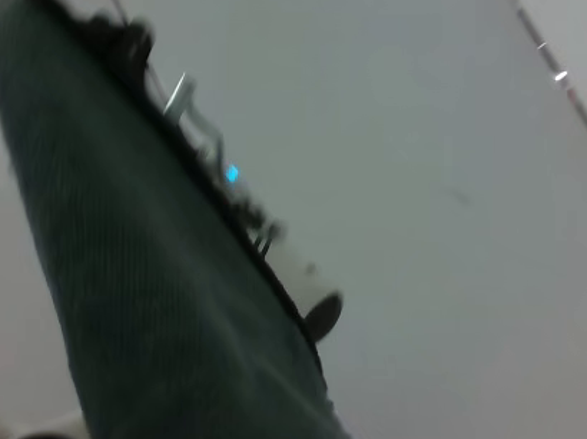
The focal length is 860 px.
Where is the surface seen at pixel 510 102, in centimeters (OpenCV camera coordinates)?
(22.6, -12.3, 90.3)

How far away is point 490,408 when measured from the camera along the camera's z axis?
833 millimetres

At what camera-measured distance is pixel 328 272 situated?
0.857 metres

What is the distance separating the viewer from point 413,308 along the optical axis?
2.794ft

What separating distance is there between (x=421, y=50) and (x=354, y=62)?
73 millimetres

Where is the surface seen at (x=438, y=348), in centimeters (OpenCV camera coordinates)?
(14.1, 12.5, 84.4)

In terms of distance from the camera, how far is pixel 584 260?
2.840 feet

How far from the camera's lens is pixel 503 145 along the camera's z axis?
892 millimetres

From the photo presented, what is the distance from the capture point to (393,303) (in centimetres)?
85.2

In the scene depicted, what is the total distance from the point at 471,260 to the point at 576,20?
0.847 ft

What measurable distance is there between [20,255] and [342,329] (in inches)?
12.71

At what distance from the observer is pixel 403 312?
85.1 centimetres

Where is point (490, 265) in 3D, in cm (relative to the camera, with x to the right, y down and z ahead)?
(19.6, 4.6, 86.3)

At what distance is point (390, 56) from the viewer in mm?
913

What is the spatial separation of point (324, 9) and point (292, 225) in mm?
241

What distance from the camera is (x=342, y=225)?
0.869m

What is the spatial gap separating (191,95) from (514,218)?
0.354 metres

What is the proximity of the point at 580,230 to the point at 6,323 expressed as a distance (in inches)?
22.47
